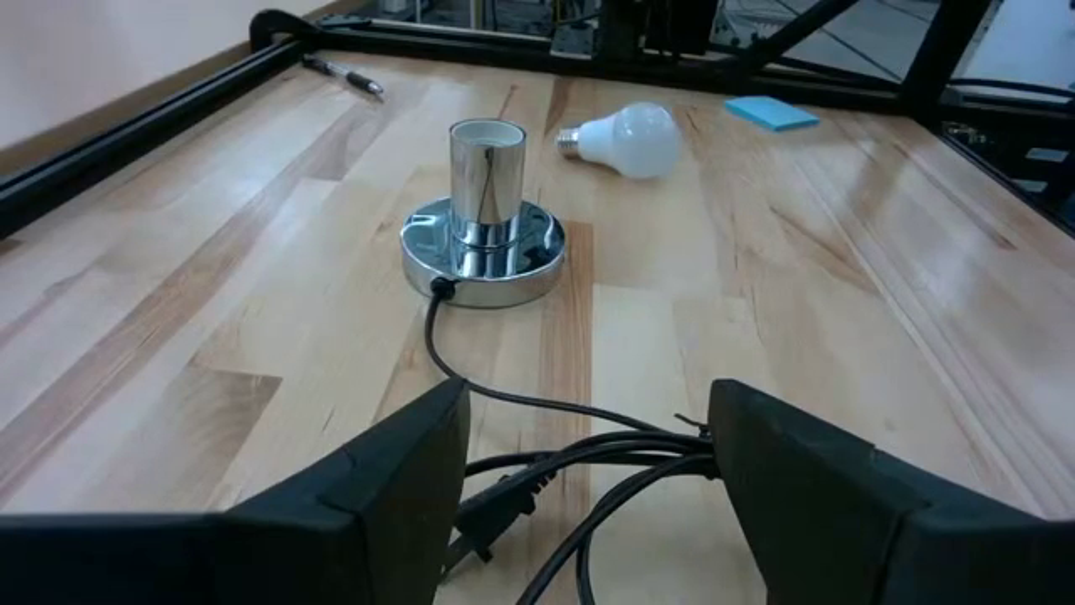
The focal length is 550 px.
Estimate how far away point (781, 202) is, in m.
0.43
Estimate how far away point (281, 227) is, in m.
0.34
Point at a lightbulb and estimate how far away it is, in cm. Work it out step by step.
Pixel: (629, 140)
Edge pixels: (556, 140), (681, 140)
Apparent span = 681 - 556 = 125 px
True span ≈ 10.1 cm
Depth = focal length · true span / apparent span = 550 · 10.1 / 125 = 44.4 cm
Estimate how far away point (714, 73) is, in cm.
63.5
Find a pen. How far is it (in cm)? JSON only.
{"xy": [314, 64], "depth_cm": 58.3}
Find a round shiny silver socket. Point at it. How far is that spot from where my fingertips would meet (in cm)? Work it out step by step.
Where the fingertips would meet: at (592, 402), depth ≈ 11.0 cm
Round shiny silver socket: at (501, 276), depth ≈ 29.0 cm
Forward = object depth - fingertip depth = 29.0 - 11.0 = 18.0 cm
Right of the fingertips ≈ -3.2 cm
Down from the fingertips ≈ -3.6 cm
Straight-line distance = √(forward² + right² + down²) = √(18.0² + (-3.2)² + (-3.6)²) = 18.6 cm
